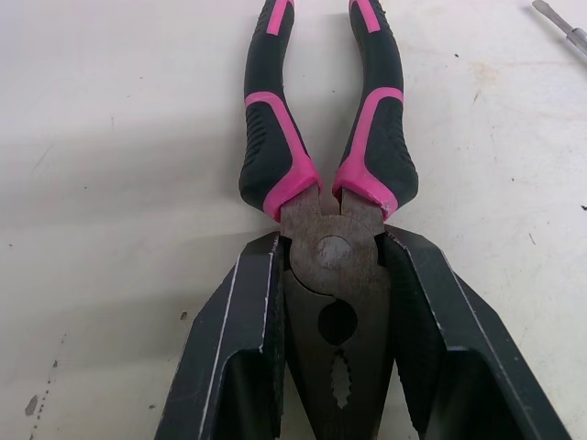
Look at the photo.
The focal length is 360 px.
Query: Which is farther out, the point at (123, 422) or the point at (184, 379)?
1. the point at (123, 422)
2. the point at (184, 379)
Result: 1
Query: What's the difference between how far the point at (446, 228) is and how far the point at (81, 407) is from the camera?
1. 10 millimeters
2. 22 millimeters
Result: 2
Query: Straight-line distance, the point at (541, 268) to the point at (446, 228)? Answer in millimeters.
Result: 28 millimeters
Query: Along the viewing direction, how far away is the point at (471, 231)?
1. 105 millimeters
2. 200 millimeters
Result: 1
